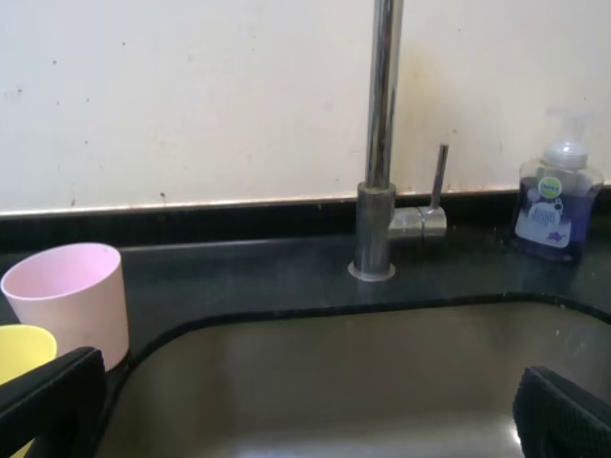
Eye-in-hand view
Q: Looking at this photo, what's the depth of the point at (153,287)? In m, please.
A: around 0.401 m
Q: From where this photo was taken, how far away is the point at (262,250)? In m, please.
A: around 0.456 m
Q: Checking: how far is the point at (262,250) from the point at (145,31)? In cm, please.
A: around 23.7 cm
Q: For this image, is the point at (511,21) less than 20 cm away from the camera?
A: no
